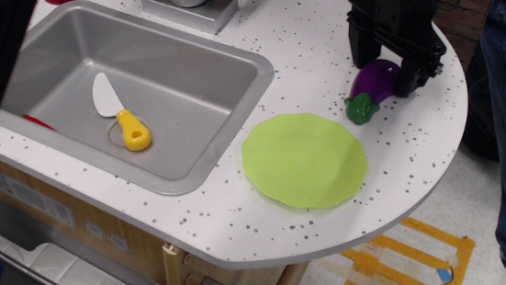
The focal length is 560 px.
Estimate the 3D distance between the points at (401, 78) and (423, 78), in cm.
2.6
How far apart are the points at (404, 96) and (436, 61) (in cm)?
5.1
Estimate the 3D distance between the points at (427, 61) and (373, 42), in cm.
7.2
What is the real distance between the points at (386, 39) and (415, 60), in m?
0.039
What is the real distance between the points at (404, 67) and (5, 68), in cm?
37.0
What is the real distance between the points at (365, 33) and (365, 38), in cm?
0.6
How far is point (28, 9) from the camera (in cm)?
17.3
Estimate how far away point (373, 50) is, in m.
0.530
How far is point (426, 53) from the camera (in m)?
0.456
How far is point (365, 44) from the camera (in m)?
0.518
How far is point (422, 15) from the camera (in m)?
0.463
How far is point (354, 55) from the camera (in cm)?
52.7
